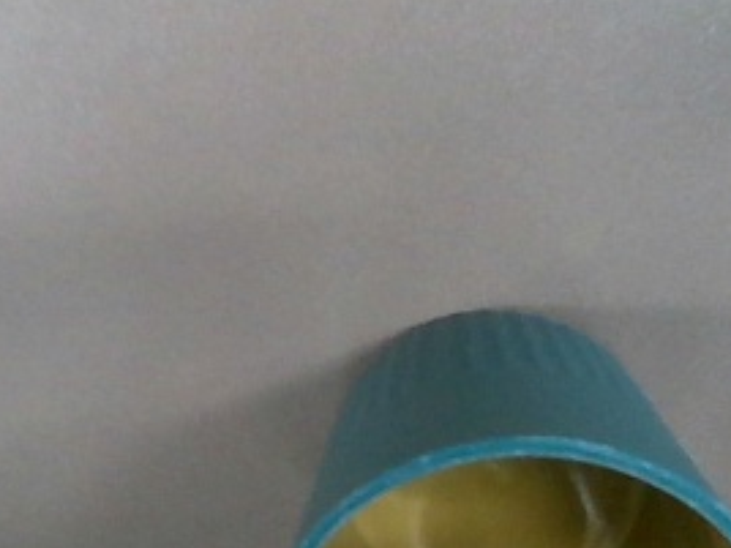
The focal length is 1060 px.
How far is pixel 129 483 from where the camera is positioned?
0.254m

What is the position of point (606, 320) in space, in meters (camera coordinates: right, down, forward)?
(0.054, 0.011, 0.240)

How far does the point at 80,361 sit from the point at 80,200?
39 mm

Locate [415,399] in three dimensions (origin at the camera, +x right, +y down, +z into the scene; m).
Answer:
(0.009, 0.022, 0.188)

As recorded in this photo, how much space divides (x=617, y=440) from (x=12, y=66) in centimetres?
16.0

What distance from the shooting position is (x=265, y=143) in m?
0.238

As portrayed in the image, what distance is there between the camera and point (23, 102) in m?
0.241

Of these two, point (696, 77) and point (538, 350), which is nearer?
point (538, 350)

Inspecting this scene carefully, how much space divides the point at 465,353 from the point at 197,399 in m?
0.075

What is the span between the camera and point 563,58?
231mm

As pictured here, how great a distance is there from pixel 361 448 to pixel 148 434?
0.297 ft

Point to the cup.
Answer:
(544, 473)

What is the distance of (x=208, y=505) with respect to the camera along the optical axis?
25.3 centimetres

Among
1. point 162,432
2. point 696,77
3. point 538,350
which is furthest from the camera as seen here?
point 162,432

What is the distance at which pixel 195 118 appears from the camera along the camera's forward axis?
0.239m

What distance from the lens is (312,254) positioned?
0.242m

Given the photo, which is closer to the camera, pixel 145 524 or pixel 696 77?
pixel 696 77

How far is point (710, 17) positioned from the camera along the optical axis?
8.95 inches
